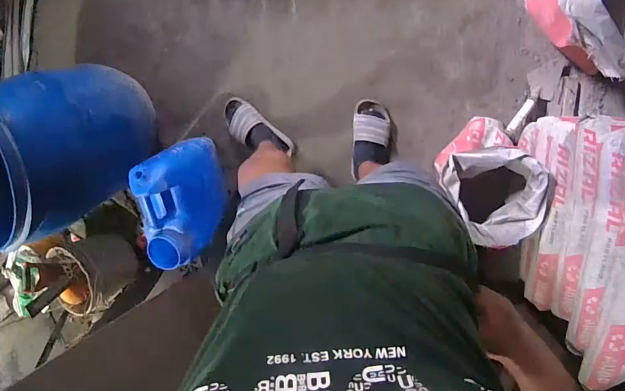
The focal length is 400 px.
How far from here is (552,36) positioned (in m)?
1.004

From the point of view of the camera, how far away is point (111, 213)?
1503 millimetres

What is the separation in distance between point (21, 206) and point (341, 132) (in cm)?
100.5

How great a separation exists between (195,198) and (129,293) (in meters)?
0.744

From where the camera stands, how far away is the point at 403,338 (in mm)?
302

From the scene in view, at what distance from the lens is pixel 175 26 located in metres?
1.267

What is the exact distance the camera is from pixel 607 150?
0.689 meters

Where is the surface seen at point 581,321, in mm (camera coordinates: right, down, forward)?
(658, 322, 772)

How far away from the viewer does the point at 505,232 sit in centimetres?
95.9

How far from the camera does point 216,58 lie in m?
1.290

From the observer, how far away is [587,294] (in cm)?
76.7

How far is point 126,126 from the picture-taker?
1.146 m

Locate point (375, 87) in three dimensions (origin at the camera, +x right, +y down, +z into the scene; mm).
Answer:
(208, -350, 1253)

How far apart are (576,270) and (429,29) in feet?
2.778

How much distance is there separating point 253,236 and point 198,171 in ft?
2.328

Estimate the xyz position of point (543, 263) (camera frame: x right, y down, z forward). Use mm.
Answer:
(660, 206, 984)

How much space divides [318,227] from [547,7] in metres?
1.038
